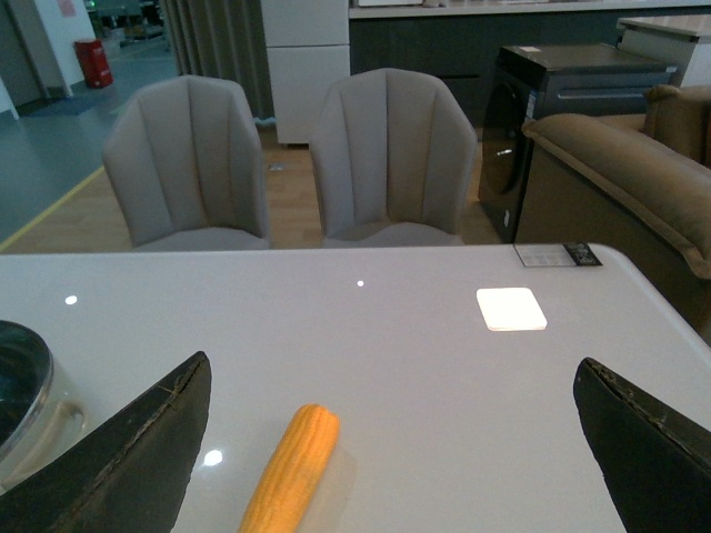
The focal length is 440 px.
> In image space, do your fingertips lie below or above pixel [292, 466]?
above
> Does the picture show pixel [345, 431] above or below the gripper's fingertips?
below
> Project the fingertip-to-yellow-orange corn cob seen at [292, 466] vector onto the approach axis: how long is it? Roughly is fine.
~176 millimeters
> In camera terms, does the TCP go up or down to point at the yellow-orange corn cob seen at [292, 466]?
down
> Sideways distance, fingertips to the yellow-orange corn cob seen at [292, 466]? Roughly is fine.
left: 65 millimeters
